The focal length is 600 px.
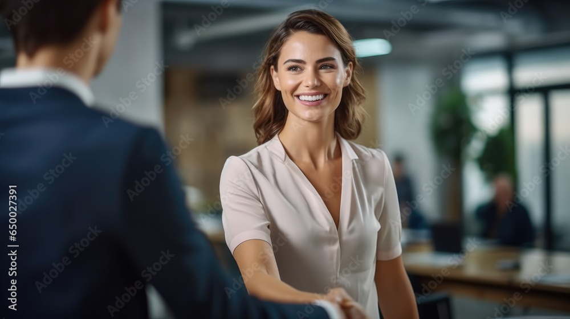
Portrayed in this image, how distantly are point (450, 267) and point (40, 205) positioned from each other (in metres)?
3.40

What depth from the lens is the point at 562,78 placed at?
770 centimetres

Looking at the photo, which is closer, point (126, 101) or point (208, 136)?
point (126, 101)

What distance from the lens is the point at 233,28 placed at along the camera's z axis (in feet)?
27.8

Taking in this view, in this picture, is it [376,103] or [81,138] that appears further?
[376,103]

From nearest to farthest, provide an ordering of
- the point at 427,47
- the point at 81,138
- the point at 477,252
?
the point at 81,138
the point at 477,252
the point at 427,47

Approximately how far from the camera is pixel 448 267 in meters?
3.92

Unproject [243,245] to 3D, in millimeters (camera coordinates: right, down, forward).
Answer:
(-91, 188, 1304)

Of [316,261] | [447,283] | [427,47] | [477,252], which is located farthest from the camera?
[427,47]

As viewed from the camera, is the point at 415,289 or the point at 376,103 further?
the point at 376,103

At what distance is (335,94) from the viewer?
55.1 inches

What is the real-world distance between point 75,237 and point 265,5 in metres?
5.94

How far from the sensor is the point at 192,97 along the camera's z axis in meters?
10.3

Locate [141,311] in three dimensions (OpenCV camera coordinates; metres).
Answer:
(-0.24, 0.25, 0.99)

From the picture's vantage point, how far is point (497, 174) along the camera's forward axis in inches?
290

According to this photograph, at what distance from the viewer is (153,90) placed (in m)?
5.45

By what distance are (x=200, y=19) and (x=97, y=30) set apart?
284 inches

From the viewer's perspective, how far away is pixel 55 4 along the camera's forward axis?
955 millimetres

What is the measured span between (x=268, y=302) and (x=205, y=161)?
937 cm

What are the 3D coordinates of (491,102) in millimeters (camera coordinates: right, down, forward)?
(2941, -807, 8531)

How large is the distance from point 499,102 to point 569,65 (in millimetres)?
1104

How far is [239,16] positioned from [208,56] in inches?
96.5

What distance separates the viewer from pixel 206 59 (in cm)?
1006
